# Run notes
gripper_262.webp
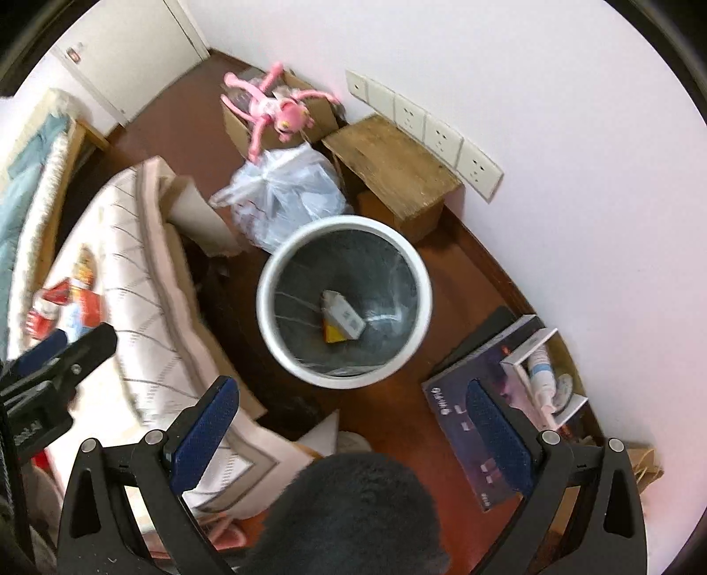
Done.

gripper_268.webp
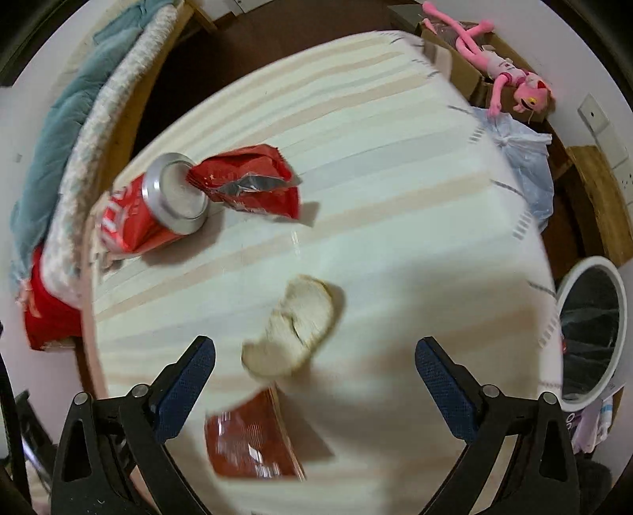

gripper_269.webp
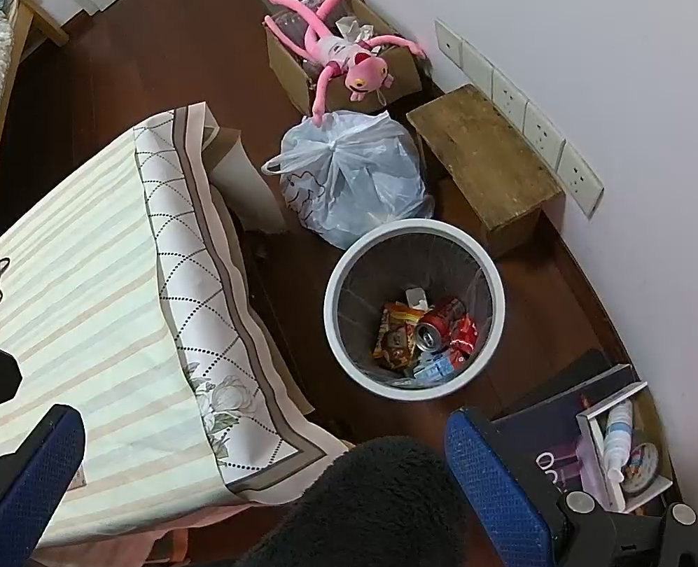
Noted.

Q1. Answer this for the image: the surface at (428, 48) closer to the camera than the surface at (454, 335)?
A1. nope

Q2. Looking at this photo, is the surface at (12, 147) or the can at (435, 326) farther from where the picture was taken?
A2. the surface at (12, 147)

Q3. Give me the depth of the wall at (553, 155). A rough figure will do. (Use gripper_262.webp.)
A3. 0.24m

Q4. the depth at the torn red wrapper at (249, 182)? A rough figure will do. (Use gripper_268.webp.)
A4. 0.13m

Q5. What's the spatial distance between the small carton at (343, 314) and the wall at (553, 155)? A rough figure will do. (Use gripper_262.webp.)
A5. 0.49m

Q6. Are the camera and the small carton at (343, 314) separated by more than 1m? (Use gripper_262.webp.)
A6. nope

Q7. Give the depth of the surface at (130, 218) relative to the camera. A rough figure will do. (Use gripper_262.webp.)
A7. 0.33m

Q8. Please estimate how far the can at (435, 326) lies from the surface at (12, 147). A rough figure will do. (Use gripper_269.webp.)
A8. 2.07m

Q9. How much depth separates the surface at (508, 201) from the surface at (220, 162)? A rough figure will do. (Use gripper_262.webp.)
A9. 0.49m

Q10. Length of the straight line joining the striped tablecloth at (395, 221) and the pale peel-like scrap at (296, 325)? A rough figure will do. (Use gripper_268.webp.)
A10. 0.08m

